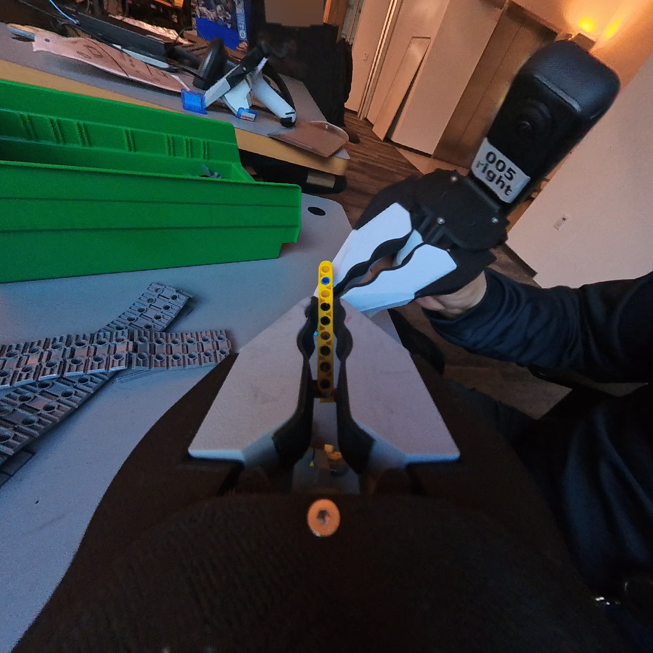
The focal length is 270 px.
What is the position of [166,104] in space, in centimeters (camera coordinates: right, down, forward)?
(-26.8, -37.1, 45.8)

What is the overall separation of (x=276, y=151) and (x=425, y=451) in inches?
22.74

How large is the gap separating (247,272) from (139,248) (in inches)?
4.33

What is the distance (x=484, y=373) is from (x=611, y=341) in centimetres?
121.2

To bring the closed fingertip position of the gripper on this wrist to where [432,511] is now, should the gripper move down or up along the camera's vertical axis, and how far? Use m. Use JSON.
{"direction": "down", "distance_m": 0.049}

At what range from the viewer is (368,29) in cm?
493.7

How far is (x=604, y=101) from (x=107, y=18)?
1115mm

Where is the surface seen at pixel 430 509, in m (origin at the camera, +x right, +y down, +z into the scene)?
(0.019, 0.034, 0.051)

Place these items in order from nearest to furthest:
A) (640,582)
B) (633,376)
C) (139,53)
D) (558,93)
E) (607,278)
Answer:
(558,93) < (640,582) < (633,376) < (139,53) < (607,278)

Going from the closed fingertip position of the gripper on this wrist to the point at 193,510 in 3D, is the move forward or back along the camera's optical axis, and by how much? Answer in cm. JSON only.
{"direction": "back", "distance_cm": 10.2}

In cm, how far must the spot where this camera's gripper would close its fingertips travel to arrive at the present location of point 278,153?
48.0

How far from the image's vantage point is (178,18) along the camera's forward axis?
159.70 inches

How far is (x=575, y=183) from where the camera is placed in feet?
7.466

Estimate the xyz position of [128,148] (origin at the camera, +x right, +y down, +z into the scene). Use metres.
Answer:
(-0.258, -0.232, 0.357)

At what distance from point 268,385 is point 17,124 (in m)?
0.449

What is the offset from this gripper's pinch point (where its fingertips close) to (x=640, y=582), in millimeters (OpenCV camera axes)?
(222, 196, 42)

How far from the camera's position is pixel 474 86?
4453 mm

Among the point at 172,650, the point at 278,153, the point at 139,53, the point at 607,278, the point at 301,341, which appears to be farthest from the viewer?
the point at 607,278

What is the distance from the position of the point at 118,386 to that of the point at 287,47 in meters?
0.633

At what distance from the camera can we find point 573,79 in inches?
4.85

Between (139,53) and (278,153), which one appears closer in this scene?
(278,153)

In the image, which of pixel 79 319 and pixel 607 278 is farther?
pixel 607 278

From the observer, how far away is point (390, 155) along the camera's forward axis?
453.4 centimetres

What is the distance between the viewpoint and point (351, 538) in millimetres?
47

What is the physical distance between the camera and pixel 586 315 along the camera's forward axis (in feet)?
1.075

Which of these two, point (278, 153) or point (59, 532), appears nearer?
point (59, 532)

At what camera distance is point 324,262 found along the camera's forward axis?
15.3cm
